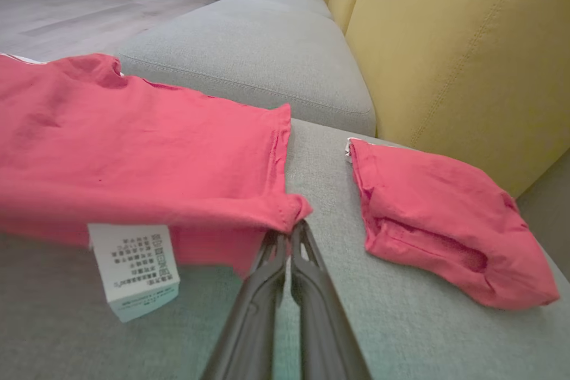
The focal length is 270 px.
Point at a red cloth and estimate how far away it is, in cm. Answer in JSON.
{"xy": [445, 225], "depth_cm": 18.1}
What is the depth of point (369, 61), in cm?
77.9
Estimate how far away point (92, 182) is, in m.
0.165
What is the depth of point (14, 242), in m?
0.137
